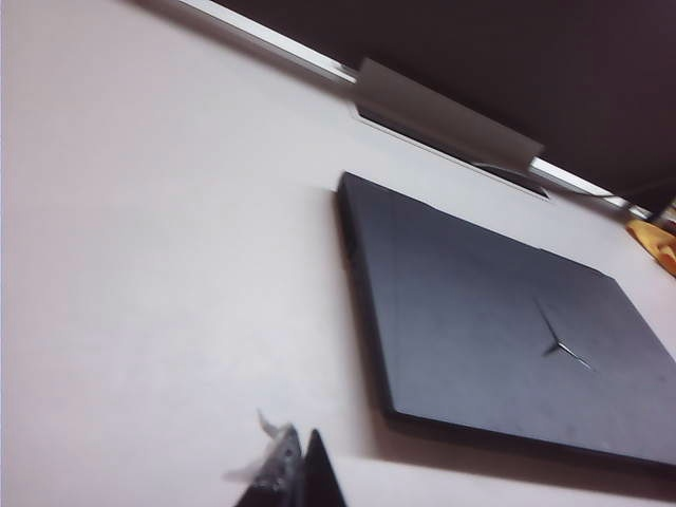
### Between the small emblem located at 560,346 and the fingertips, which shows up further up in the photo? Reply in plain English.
In the photo, the small emblem located at 560,346 appears further up.

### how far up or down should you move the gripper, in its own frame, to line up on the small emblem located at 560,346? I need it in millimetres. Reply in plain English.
The up/down move of the end effector in its own frame that lines it up with the small emblem located at 560,346 is 182 mm down.

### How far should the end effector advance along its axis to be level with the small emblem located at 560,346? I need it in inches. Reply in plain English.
Depth-wise, along the approach, the small emblem located at 560,346 lies in front of the fingers by 9.8 in.

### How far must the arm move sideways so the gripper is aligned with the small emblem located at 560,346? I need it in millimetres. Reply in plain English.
The off-center distance of the small emblem located at 560,346 from the gripper centerline is 184 mm right.

